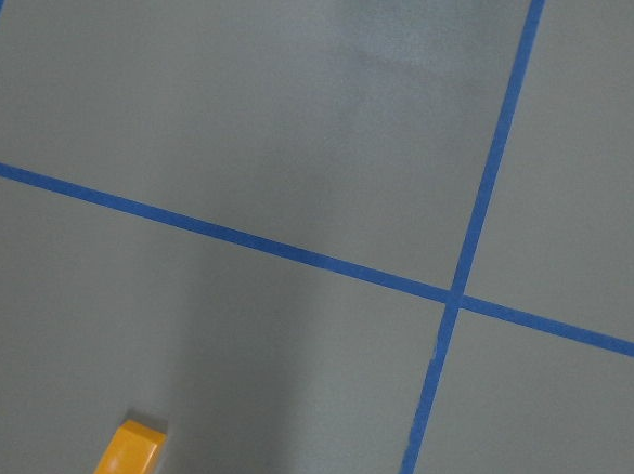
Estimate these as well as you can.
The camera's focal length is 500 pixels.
estimated 3D distance, point 554,193 to point 216,121: 25.7 cm.
depth to point 248,251: 37.4 cm.
point 554,193 depth from viewpoint: 37.2 cm.
viewer distance to point 400,174: 37.5 cm.
range point 104,406 to point 604,161: 41.2 cm.
point 414,68 distance to camera: 37.9 cm.
point 604,161 camera distance: 37.2 cm.
depth to point 104,406: 37.0 cm.
